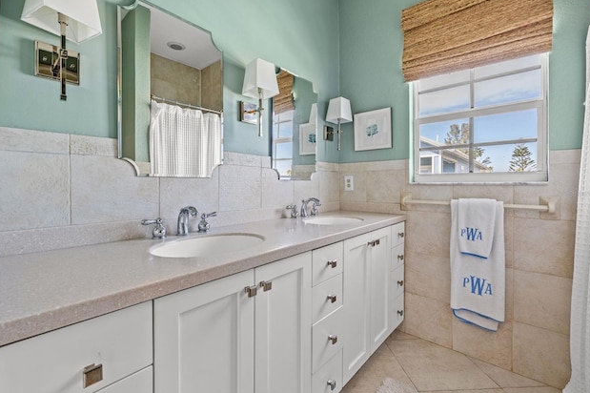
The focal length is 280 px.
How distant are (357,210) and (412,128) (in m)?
0.76

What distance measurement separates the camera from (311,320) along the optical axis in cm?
116

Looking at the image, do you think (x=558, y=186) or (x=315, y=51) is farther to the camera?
(x=315, y=51)

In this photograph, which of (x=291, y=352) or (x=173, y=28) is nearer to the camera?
(x=291, y=352)

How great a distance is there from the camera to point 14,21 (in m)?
0.92

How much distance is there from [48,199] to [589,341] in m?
2.34

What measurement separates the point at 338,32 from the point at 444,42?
0.97 m

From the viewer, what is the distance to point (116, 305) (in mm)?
598

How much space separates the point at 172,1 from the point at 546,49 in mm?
1950

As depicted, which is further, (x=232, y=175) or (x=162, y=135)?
(x=232, y=175)

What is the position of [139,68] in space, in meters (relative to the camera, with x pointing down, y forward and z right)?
(-0.55, 1.18, -0.66)

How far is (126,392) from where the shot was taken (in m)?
0.62

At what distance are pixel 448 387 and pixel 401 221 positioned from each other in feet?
3.23

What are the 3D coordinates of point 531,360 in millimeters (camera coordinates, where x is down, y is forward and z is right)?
(947, 1602, 1369)

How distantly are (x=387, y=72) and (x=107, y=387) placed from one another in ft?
7.63

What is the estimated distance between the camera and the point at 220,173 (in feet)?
4.93

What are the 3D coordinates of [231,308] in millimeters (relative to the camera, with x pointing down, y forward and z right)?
(345, 858, -197)

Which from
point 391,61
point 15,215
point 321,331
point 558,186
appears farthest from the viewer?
point 391,61

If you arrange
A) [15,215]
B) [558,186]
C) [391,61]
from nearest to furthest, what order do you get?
[15,215]
[558,186]
[391,61]

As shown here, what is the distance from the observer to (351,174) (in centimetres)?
234

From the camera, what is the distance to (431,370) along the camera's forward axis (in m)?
1.68

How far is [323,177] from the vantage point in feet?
7.42

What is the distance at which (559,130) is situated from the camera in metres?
1.47
